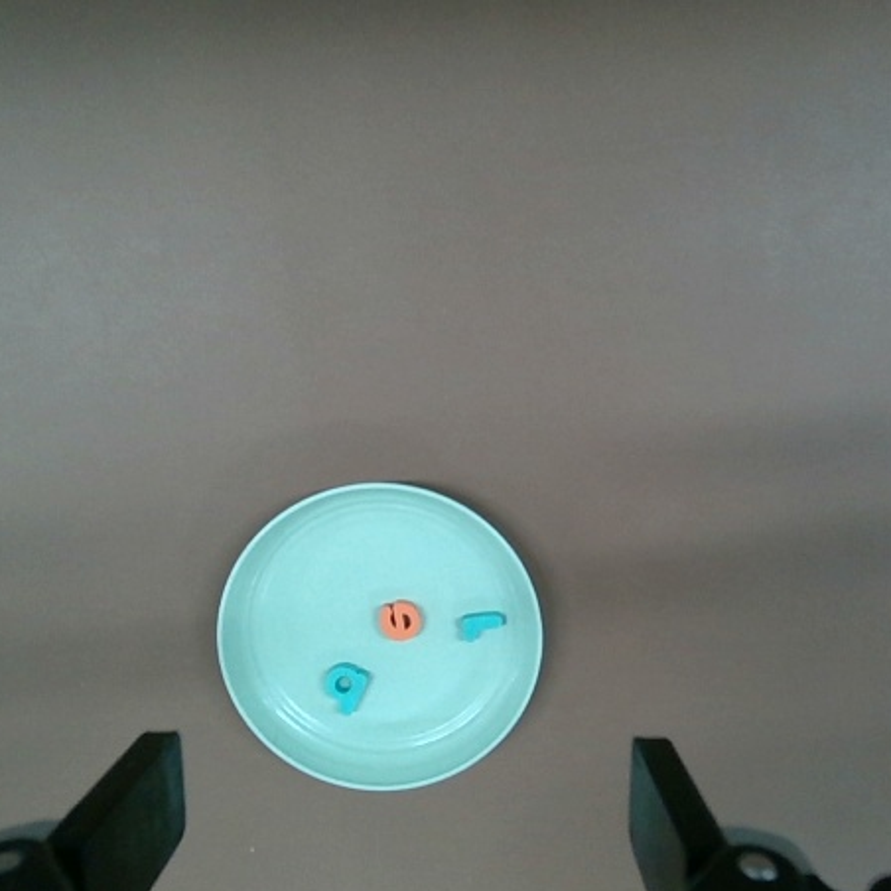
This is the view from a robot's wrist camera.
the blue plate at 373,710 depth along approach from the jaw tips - 32 centimeters
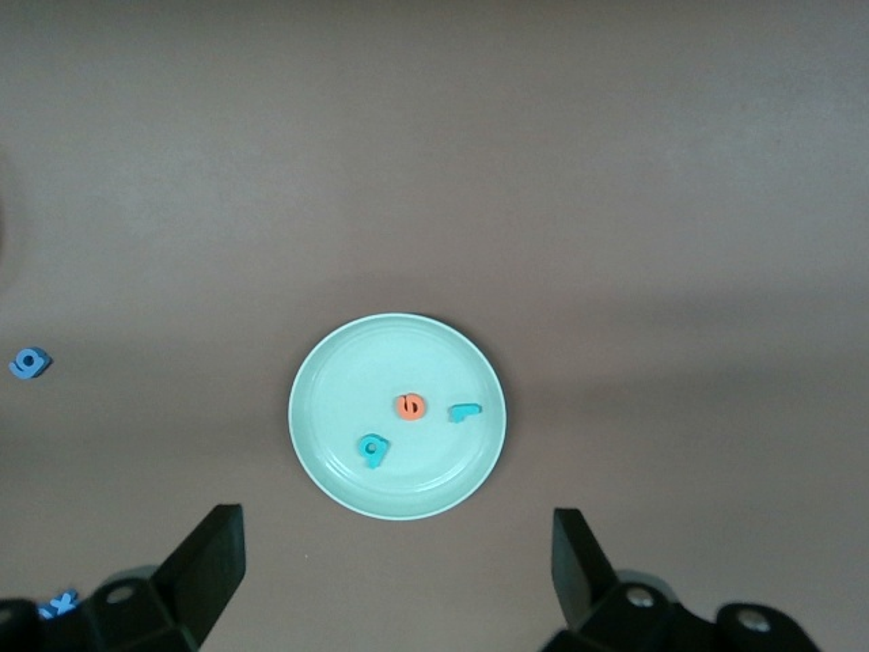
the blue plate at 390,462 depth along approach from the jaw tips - 33 centimeters
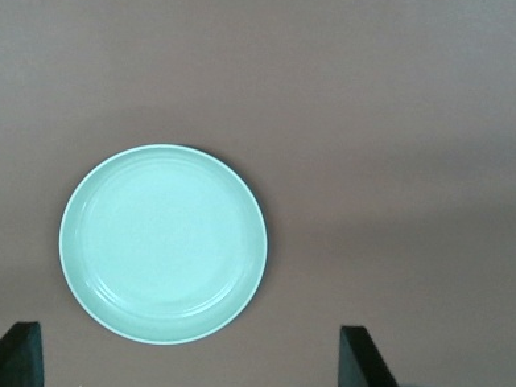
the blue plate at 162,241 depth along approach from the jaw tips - 34 centimeters
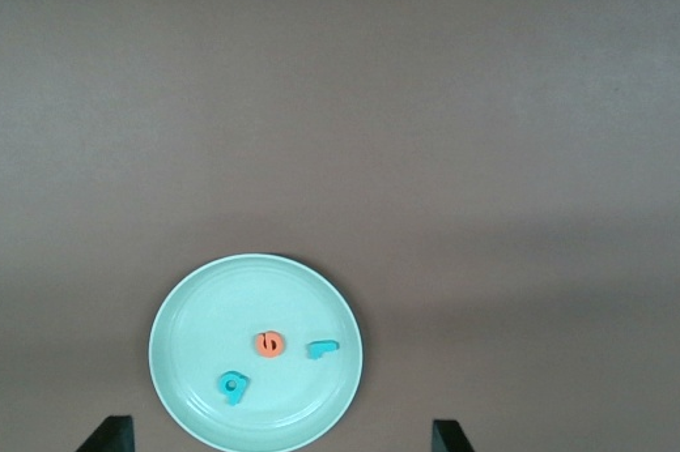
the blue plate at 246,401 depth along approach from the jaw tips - 32 centimeters
